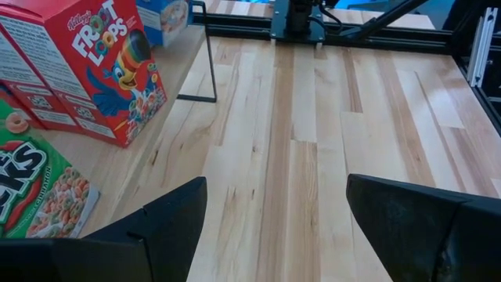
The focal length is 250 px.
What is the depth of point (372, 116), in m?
0.469
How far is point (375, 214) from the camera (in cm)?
8.6
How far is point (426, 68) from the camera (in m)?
0.562
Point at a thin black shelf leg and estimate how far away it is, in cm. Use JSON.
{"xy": [186, 98], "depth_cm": 49.1}
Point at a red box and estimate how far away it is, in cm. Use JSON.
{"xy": [79, 37], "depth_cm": 15.8}
